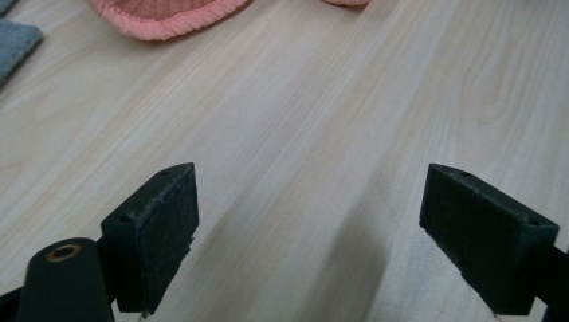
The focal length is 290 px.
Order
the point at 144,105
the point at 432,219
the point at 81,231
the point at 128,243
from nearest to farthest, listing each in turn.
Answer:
the point at 128,243 < the point at 432,219 < the point at 81,231 < the point at 144,105

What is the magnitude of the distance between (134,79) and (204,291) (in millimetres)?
107

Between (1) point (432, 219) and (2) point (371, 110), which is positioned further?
(2) point (371, 110)

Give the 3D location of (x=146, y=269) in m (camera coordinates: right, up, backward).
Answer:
(-0.030, -0.024, -0.063)

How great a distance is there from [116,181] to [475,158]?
0.162 meters

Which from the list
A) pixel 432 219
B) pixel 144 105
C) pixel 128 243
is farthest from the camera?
pixel 144 105

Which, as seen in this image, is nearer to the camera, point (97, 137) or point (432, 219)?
point (432, 219)

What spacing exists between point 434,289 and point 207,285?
0.281ft

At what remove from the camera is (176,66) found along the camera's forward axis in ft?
0.492

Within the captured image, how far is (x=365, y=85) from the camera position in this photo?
0.501ft

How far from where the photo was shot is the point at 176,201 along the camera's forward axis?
0.256ft

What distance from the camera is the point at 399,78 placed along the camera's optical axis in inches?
6.15

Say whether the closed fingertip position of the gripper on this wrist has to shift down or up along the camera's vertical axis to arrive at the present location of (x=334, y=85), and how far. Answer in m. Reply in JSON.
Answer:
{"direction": "up", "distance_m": 0.047}

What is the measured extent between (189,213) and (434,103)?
131 millimetres

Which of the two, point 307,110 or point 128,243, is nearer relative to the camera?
point 128,243

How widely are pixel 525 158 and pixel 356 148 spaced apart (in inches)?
3.25

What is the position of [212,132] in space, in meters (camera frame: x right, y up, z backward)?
(-0.033, 0.013, -0.135)

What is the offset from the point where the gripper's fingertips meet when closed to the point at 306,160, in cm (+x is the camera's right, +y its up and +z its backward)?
(0.0, 0.8, -1.8)

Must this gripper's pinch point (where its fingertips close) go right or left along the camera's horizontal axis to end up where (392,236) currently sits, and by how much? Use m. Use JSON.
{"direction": "right", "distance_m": 0.034}

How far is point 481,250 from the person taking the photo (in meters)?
0.072

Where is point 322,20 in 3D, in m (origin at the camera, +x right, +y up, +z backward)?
(0.023, 0.084, -0.173)

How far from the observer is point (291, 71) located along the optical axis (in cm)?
15.4

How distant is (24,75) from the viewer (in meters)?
0.142

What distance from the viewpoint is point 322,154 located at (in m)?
0.133

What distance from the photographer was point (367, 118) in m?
0.143

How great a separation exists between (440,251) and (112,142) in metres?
0.147

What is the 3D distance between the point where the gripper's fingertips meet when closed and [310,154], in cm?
2.2
